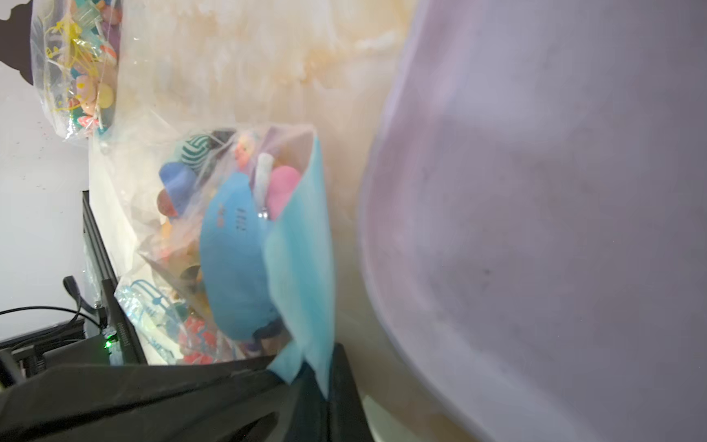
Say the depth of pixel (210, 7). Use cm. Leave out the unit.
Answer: 13.1
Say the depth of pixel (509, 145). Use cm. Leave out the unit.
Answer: 6.0
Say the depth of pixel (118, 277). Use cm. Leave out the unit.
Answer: 31.9
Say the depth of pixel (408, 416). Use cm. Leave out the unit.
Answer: 8.6
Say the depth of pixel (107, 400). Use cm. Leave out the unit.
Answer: 7.5
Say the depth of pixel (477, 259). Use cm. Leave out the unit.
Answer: 6.7
